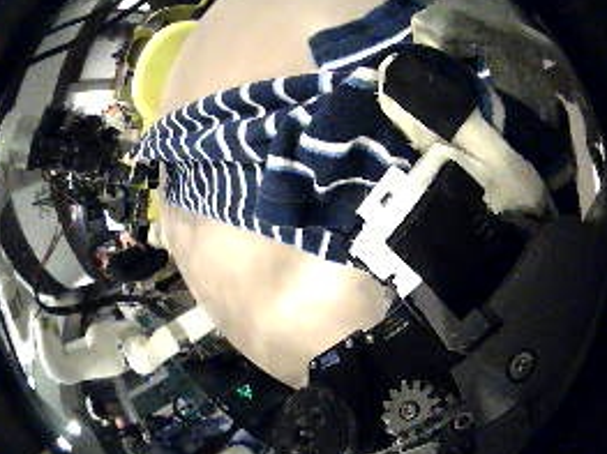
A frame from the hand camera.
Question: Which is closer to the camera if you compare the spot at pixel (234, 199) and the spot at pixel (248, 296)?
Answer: In the comparison between the spot at pixel (234, 199) and the spot at pixel (248, 296), the closer to the camera is the spot at pixel (234, 199).

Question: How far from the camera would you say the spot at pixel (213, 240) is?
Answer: The spot at pixel (213, 240) is at a depth of 29.7 cm.

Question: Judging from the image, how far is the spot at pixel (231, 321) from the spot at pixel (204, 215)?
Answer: distance from the spot at pixel (231, 321) to the spot at pixel (204, 215) is roughly 24.1 cm

